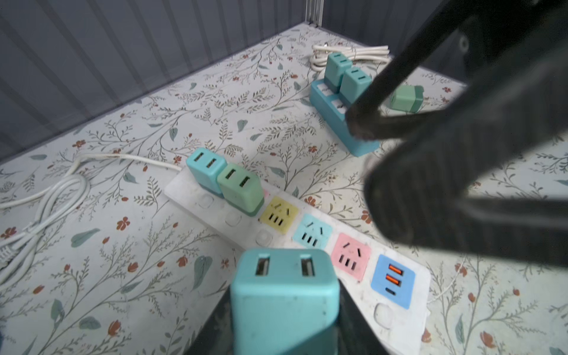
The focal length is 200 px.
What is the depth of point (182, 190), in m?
0.247
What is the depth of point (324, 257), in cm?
8.7
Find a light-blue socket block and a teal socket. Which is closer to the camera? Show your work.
Light-blue socket block: at (285, 305), depth: about 7.0 cm
Teal socket: at (239, 182), depth: about 19.5 cm
Depths: 7.0 < 19.5
Answer: light-blue socket block
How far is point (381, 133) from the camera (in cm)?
9.8
